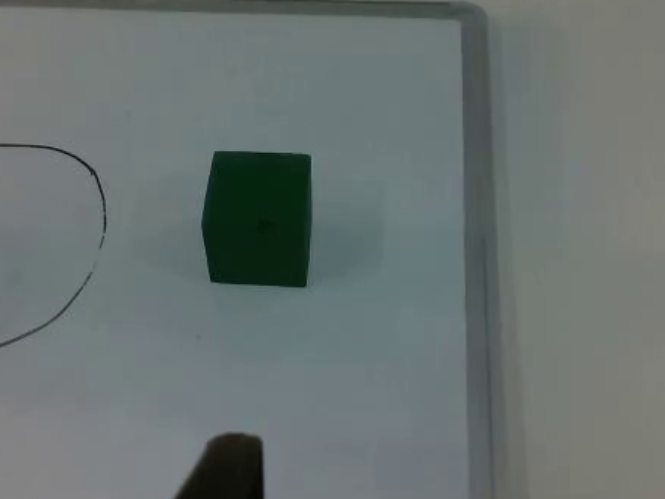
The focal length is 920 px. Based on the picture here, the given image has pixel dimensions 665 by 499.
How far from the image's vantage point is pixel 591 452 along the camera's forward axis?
40.7 cm

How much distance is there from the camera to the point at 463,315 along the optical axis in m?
0.451

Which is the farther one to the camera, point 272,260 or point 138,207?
point 138,207

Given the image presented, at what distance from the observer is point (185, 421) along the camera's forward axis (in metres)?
0.417

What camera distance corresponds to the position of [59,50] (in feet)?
1.934

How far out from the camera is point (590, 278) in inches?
18.44

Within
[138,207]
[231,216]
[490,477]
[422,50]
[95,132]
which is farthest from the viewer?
[422,50]

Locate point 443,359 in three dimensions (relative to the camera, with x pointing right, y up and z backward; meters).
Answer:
(0.052, -0.052, -0.436)

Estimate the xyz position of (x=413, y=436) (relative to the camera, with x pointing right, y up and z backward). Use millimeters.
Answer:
(36, -83, -410)

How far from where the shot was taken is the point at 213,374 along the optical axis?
43.2 cm

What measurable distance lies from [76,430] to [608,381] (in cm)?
24.4

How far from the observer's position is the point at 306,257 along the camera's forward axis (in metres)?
0.447

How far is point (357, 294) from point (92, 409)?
138mm

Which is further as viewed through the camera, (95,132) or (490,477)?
(95,132)

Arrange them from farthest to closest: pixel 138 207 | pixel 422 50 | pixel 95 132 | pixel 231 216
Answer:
1. pixel 422 50
2. pixel 95 132
3. pixel 138 207
4. pixel 231 216

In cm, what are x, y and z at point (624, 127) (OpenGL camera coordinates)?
(16.7, 7.0, -53.7)

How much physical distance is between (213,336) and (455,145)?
0.595 ft

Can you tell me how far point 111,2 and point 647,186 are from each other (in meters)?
0.365

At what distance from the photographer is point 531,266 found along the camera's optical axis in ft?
1.555

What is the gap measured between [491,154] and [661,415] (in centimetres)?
17.4

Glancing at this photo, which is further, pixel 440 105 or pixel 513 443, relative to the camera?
pixel 440 105

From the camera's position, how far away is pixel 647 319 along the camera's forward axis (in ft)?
1.482
